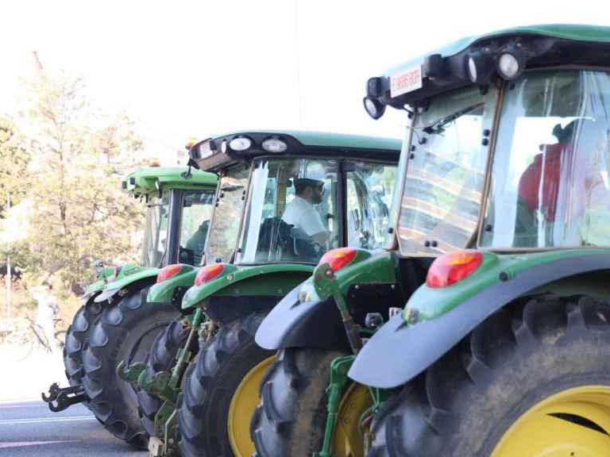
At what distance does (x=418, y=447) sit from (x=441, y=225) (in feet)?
4.10

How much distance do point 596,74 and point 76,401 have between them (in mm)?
6627

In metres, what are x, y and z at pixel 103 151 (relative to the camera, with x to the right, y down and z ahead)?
(-6.01, -2.31, 27.42)

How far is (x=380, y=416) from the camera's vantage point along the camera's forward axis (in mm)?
3010

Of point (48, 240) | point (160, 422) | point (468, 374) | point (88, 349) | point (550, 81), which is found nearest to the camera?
point (468, 374)

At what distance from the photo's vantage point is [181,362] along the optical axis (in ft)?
20.0

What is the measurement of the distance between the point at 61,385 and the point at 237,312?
8.53m

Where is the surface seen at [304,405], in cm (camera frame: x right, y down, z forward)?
(0, 77, 398)

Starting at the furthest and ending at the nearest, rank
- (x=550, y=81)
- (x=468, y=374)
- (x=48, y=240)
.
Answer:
(x=48, y=240)
(x=550, y=81)
(x=468, y=374)

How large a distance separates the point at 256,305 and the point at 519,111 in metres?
2.74

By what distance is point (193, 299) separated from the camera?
557 centimetres

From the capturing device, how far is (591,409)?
3.12 meters

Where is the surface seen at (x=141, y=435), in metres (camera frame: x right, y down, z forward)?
(-1.44, 1.84, 8.10)

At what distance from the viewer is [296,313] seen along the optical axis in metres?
4.03

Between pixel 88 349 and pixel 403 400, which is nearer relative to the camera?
pixel 403 400

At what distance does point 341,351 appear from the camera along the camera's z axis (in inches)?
161

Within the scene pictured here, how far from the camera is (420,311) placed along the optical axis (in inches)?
118

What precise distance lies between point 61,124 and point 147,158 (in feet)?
8.99

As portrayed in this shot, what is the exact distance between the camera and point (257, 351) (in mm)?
5483

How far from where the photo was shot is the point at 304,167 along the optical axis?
6444mm

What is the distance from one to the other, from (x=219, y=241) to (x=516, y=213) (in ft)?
12.7

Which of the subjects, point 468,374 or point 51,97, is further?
point 51,97

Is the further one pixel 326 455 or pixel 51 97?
pixel 51 97
